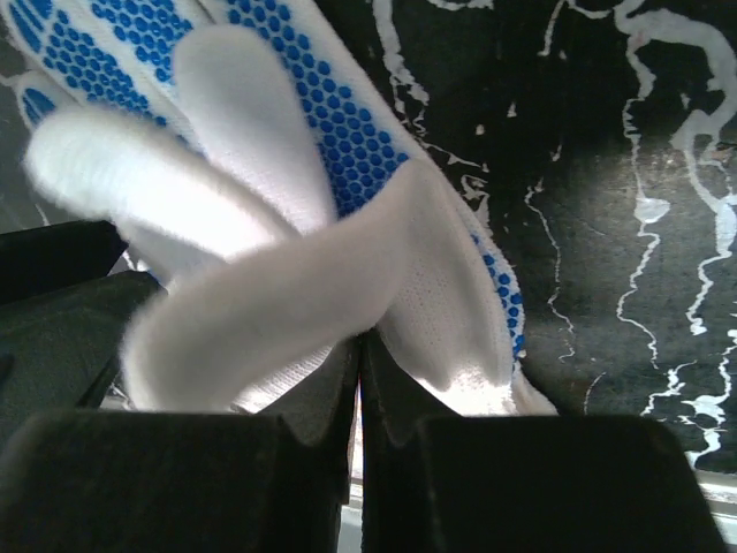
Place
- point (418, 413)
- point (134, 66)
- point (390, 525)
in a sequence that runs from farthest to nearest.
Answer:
point (134, 66) → point (418, 413) → point (390, 525)

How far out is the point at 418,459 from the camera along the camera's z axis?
3.1 centimetres

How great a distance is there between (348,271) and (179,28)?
7.4cm

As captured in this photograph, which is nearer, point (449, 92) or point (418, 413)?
point (418, 413)

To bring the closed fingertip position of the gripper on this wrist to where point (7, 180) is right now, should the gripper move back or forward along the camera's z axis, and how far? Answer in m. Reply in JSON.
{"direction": "forward", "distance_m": 0.037}

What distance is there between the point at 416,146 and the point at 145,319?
0.268 ft

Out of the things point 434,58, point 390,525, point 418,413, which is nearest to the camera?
point 390,525

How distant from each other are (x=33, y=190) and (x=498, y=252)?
0.19 meters

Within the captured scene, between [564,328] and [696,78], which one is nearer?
[696,78]

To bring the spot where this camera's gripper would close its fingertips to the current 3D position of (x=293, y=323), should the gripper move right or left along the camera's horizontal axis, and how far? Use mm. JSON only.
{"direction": "left", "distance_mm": 19}

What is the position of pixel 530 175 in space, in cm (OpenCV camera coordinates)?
(3.9, -2.5, 10.8)

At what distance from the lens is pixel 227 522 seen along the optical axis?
0.03 m

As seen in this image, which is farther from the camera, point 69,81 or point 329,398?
point 69,81

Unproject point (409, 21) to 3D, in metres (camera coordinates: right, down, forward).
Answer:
(0.009, -0.056, 0.097)

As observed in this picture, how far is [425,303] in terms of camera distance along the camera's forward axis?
0.426 ft

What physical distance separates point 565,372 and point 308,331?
0.08 metres

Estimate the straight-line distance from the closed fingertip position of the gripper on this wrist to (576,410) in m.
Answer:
0.08

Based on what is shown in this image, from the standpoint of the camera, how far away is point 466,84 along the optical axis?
0.10 m

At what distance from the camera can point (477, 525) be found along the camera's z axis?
2.8cm

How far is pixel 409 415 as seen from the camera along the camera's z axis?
7.8 centimetres

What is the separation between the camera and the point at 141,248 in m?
0.15

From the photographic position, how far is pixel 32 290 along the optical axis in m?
0.14

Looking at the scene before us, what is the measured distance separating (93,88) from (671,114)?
150 mm

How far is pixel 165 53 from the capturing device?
11.6 cm

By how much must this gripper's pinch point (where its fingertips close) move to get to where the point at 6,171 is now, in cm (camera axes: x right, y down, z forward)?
(-14.6, -6.5, 3.3)

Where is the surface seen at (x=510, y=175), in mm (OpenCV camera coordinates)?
(35, -26, 110)
